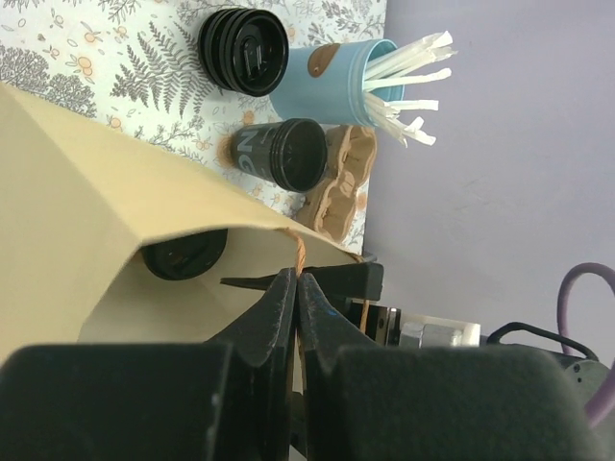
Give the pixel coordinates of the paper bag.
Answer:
[86, 192]

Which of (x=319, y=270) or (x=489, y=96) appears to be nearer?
(x=319, y=270)

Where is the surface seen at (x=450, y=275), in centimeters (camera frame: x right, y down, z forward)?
(30.9, 8.5, 77.2)

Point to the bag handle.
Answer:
[299, 251]

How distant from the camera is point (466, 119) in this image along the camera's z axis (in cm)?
69.3

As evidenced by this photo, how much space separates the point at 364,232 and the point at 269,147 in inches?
19.09

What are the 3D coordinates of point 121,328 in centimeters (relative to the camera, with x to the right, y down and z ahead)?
(-14.7, 7.8, 30.9)

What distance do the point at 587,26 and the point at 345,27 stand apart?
0.364m

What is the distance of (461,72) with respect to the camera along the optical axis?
0.682 meters

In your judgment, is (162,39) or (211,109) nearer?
(162,39)

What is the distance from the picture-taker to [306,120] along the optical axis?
1.450ft

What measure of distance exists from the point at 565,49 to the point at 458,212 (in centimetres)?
30.8

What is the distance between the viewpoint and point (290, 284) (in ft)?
0.402

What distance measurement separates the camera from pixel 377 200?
84.1cm

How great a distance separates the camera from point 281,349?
7.3 cm

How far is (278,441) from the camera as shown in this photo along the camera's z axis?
0.071m

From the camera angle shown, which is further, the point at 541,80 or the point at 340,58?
the point at 541,80

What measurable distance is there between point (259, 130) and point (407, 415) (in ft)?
1.526

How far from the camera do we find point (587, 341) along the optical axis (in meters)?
0.631
